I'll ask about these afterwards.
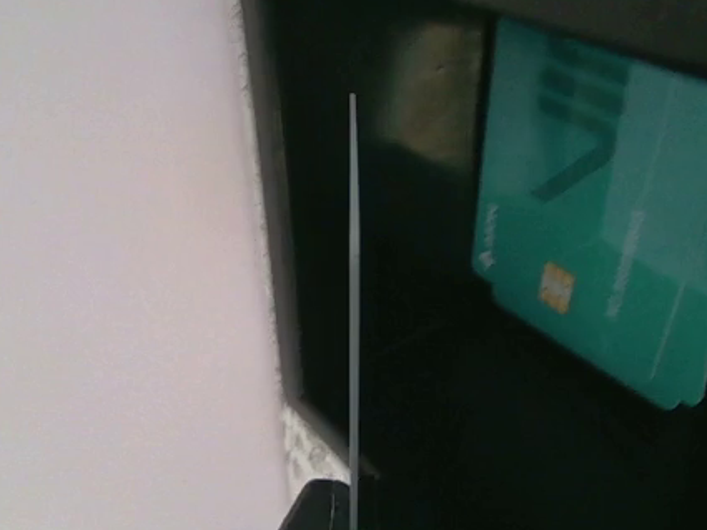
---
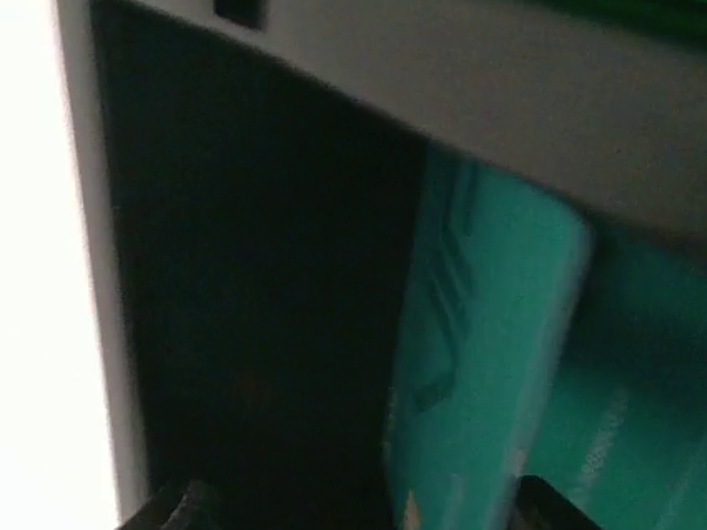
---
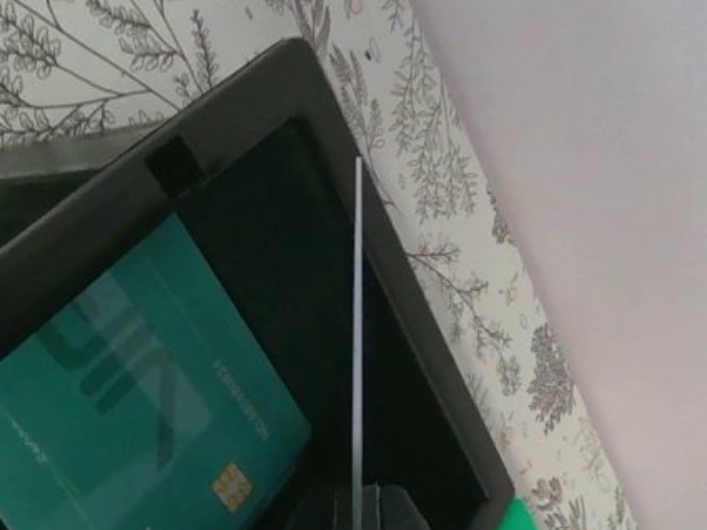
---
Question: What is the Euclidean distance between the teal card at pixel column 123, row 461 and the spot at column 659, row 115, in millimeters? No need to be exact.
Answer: About 203 millimeters, straight-line.

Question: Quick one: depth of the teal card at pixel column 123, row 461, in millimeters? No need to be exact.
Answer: Roughly 155 millimeters from the viewpoint.

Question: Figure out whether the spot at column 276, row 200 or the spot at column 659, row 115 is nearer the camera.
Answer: The spot at column 276, row 200 is closest.

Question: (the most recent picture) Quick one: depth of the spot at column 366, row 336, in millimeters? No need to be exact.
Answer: 142 millimeters, roughly.

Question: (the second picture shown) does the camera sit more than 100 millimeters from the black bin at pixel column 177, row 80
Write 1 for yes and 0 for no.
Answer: 0

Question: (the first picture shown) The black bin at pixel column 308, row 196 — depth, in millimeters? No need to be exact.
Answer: Around 140 millimeters.

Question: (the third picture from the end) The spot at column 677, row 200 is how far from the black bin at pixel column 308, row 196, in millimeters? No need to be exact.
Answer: Best guess: 70 millimeters.

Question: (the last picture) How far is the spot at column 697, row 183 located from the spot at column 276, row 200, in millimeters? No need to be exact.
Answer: roughly 185 millimeters

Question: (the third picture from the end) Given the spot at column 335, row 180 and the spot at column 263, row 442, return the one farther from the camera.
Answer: The more distant is the spot at column 263, row 442.

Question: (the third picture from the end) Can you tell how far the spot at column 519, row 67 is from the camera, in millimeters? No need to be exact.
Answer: Approximately 149 millimeters.

